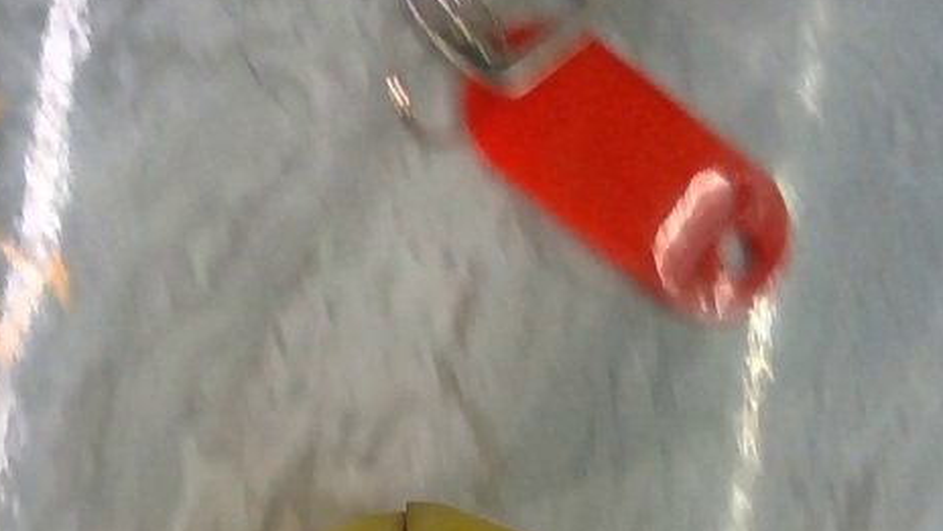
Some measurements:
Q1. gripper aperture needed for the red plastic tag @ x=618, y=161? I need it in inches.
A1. Maybe 0.8 in.

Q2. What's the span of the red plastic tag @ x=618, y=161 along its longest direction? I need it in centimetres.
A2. I make the red plastic tag @ x=618, y=161 about 4.0 cm.

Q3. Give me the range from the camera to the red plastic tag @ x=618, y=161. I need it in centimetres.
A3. Close to 10.0 cm.

